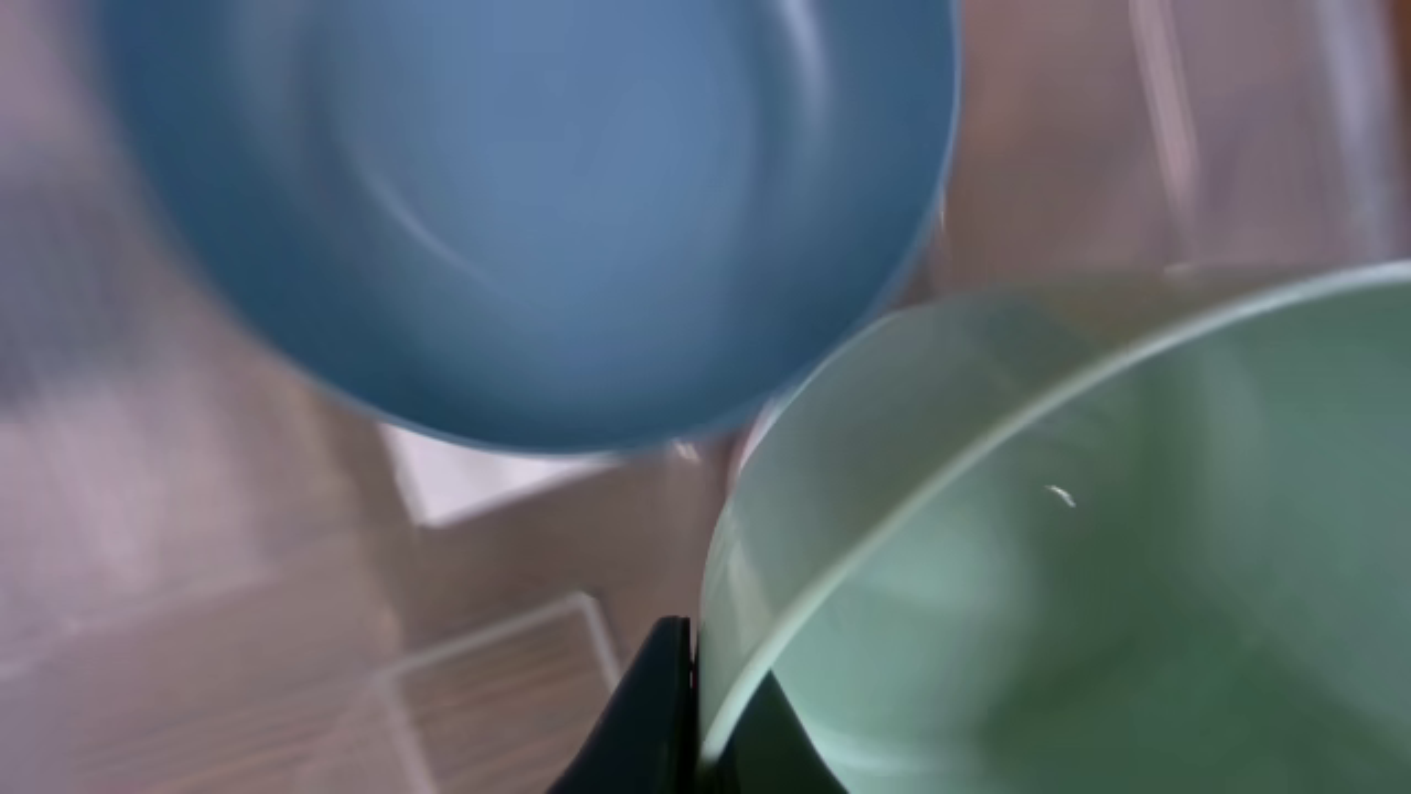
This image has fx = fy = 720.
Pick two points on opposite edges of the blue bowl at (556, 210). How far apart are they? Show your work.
Real span ≈ 19.2 cm
Edges: (175, 226), (929, 226)
Span in the image = 929 - 175 = 754 px
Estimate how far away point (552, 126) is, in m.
0.23
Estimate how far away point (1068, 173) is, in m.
0.30
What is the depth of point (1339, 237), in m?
0.34
